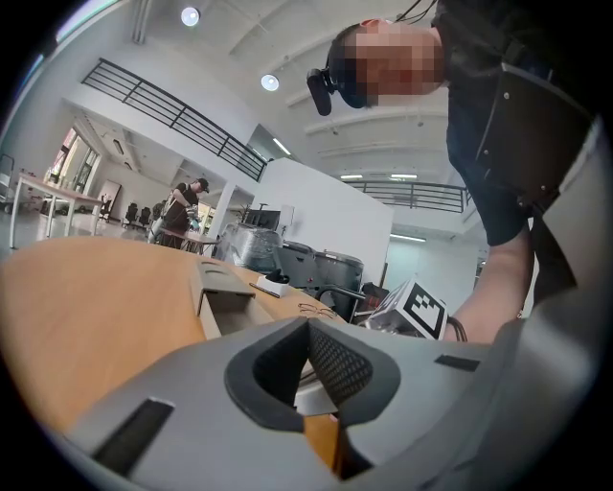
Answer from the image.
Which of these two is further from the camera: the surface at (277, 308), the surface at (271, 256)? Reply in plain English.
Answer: The surface at (271, 256) lies farther out.
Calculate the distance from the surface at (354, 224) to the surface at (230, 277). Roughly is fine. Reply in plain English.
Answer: Around 289 centimeters, point to point.
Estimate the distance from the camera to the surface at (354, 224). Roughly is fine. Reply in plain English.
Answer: I'd say 296 centimeters.
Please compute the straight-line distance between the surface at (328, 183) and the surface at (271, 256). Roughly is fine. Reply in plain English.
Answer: Close to 268 centimeters.
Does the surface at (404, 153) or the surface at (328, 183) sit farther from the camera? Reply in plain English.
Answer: Looks like the surface at (404, 153).
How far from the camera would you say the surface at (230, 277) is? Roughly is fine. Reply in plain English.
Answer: Around 43 centimeters.
